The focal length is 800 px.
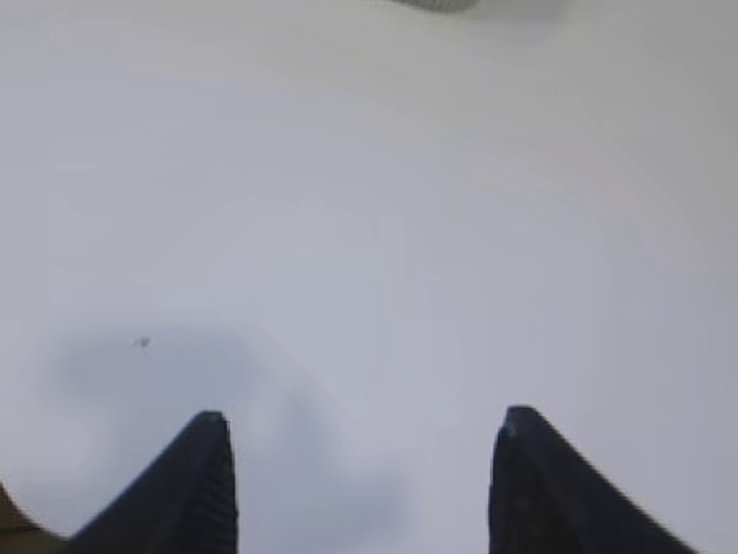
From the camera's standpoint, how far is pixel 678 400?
440mm

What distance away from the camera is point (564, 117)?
519 millimetres

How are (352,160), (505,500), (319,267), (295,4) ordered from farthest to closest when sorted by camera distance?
(295,4), (352,160), (319,267), (505,500)

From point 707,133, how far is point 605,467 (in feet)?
0.804

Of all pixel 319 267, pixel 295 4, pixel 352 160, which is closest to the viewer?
pixel 319 267

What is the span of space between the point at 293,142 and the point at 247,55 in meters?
0.070

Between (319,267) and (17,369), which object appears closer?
(17,369)

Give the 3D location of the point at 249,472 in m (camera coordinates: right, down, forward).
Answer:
(-0.057, 0.093, 0.387)

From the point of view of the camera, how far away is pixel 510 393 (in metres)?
0.426

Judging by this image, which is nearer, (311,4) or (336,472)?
(336,472)

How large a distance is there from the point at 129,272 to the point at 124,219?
0.105 ft

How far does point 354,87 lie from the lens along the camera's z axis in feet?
1.648

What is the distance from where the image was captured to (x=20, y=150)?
1.458 feet

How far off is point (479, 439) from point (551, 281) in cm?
10.6

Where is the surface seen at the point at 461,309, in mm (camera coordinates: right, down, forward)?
(51, 18, 444)

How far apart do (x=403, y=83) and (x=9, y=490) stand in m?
0.320

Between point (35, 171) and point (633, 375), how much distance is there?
34.4cm

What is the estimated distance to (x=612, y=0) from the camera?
1.879 ft

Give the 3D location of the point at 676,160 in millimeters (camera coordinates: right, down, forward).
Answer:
(196, -75, 517)

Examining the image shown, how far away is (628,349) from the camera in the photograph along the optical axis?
44.9cm

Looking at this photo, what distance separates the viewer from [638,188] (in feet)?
1.647

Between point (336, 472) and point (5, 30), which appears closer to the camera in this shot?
point (336, 472)

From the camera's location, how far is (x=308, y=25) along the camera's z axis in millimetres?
519
